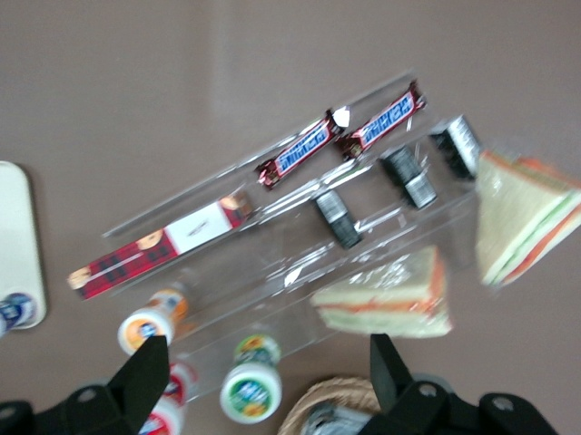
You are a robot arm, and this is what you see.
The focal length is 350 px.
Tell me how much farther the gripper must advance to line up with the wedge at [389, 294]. 17 cm
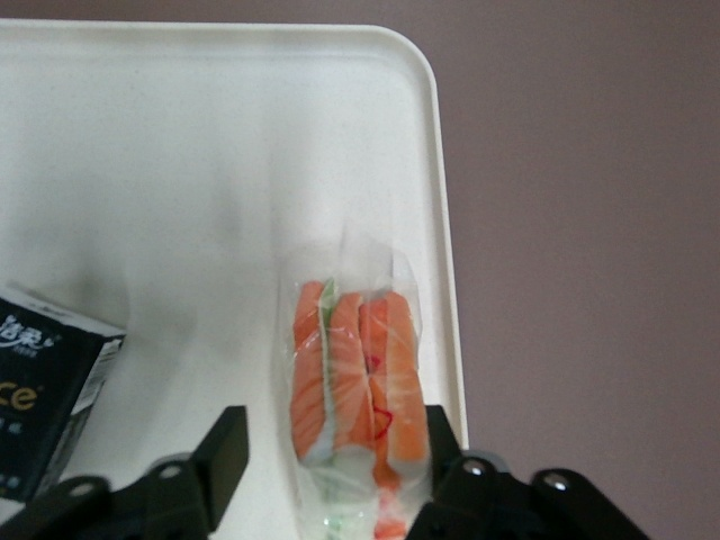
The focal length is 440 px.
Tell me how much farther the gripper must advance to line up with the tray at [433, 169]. 9 cm
